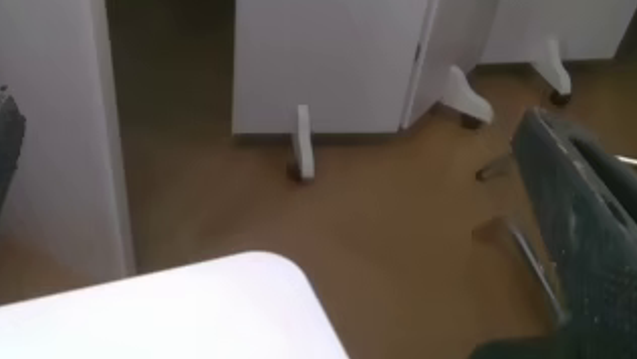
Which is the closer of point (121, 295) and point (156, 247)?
point (121, 295)

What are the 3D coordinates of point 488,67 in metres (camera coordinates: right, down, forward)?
(0.460, -0.310, 1.890)

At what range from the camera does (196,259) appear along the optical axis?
1.274 meters

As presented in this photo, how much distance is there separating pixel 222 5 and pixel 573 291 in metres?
2.049

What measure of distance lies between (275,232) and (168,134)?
1.330 feet

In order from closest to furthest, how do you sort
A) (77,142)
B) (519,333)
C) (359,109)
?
(77,142)
(519,333)
(359,109)

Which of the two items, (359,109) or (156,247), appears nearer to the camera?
(156,247)

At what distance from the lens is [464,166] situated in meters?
1.557

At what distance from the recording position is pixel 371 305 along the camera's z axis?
1236 millimetres

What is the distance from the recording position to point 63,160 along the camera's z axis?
100.2cm

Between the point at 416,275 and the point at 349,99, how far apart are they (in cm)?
42.8

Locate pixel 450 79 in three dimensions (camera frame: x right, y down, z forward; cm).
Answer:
(31.4, -24.5, 165.9)

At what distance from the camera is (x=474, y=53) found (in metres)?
1.798

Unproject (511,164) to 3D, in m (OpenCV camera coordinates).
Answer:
(0.423, -0.036, 1.552)

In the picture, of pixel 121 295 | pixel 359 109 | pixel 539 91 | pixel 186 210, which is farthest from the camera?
pixel 539 91

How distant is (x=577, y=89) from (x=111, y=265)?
1.348 m

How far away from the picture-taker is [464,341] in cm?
119.5

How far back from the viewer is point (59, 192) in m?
1.055

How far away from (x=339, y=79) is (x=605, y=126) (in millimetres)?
748

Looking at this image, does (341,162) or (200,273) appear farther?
(341,162)

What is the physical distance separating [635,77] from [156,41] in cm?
136.5

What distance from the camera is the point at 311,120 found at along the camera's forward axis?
152.6 centimetres

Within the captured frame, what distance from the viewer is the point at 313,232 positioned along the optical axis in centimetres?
135.9
